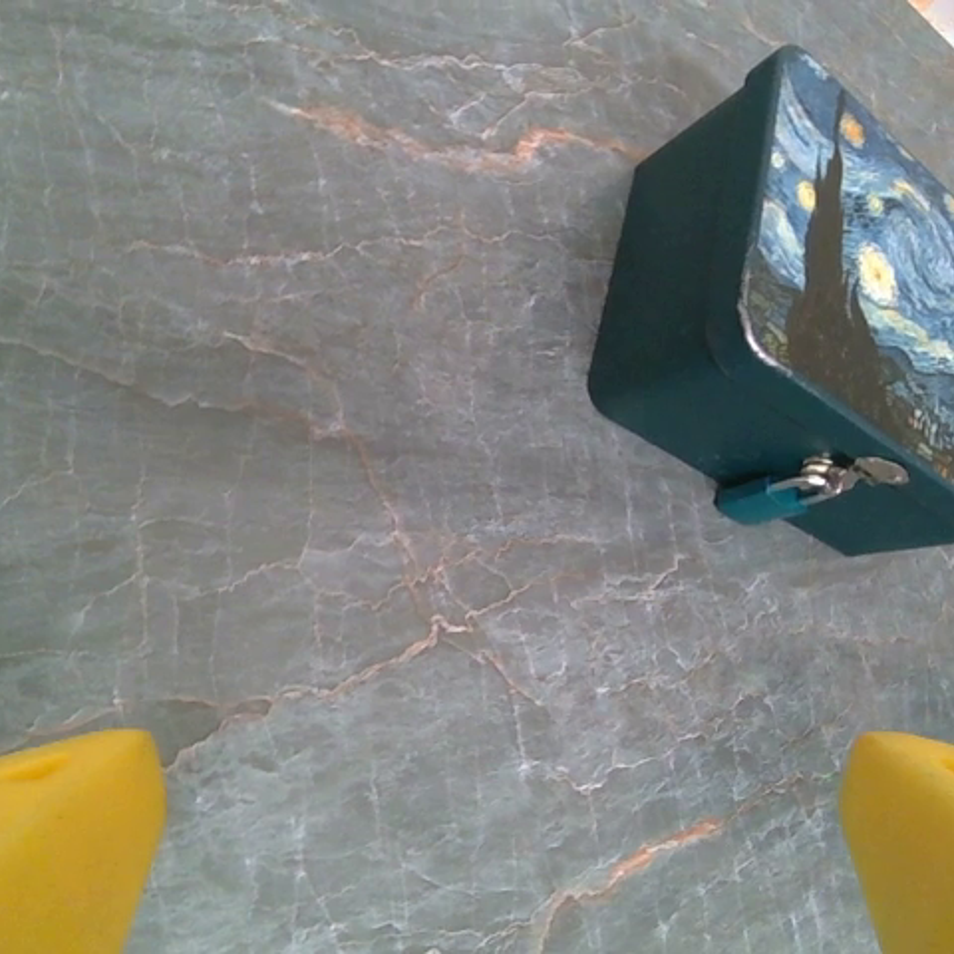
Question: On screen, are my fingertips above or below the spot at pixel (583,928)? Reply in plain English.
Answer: The fingertips appear above the spot at pixel (583,928) in the frame.

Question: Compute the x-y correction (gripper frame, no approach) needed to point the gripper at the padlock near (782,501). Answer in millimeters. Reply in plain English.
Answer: To center the padlock near (782,501) on the tool axis, the gripper moves 106 mm to the right and 65 mm down.

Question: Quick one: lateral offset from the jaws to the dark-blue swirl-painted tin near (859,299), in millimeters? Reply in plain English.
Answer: The side-to-side move that centers the gripper on the dark-blue swirl-painted tin near (859,299) is 119 mm to the right.

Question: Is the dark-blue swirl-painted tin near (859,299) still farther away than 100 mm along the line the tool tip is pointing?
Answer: Yes

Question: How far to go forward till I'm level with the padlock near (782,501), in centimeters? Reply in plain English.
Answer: Along the gripper's pointing direction, the padlock near (782,501) lies ahead of the fingertips by 19.5 cm.

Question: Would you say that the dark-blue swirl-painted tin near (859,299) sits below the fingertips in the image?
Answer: No.

